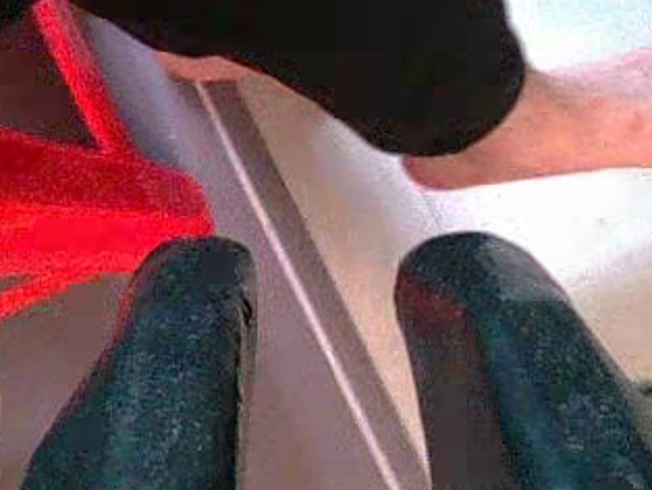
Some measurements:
Could you check if point (472, 98) is closer to the camera than 60 cm?
Yes.
From point (507, 283), how far is point (308, 418)?
60.6 cm.
Between point (219, 150) and point (177, 77), how far is it?
6.6 cm.
Could you check which is nearer to the camera, point (219, 150) or point (507, 283)?
Point (507, 283).
